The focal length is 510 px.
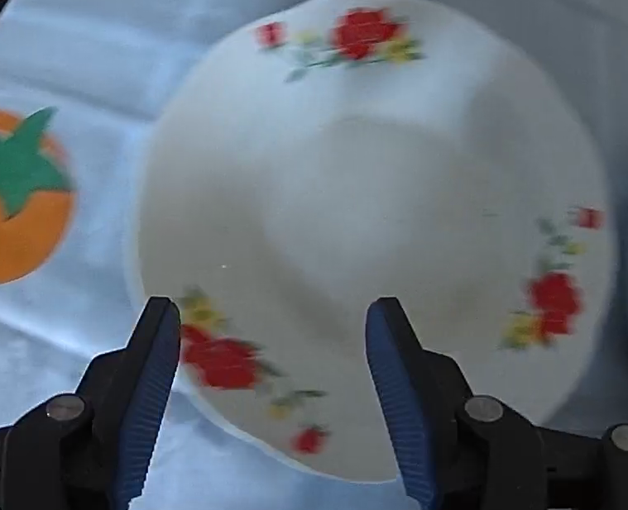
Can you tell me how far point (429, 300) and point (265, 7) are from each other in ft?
0.482

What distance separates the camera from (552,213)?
18.9 centimetres

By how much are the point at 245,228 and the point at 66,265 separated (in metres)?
0.072

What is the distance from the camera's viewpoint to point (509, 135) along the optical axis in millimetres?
195

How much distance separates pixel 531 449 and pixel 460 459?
0.039ft

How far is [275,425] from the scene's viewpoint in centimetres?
15.3

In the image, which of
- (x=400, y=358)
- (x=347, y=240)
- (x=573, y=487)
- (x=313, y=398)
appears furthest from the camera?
(x=347, y=240)

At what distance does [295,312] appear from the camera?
18.2 cm

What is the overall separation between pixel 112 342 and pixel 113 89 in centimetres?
10.5

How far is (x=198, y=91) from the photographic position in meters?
0.168

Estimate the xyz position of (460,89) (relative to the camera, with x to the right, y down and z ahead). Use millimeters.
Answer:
(61, -66, 195)

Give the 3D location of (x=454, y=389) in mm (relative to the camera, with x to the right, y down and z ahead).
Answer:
(26, 26, 90)

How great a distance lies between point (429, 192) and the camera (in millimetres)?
199

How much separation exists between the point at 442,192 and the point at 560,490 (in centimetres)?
14.3

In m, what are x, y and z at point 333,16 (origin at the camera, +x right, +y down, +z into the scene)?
(0.009, -0.091, 0.181)

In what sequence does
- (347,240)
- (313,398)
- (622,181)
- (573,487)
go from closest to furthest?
1. (573,487)
2. (313,398)
3. (347,240)
4. (622,181)

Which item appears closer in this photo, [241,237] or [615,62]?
[241,237]

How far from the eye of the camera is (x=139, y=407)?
0.086 metres

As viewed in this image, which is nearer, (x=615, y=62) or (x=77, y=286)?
(x=77, y=286)

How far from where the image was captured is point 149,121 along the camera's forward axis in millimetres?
195

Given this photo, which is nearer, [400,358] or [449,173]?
[400,358]

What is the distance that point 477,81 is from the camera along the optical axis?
0.629 ft

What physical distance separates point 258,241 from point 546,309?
4.43 inches
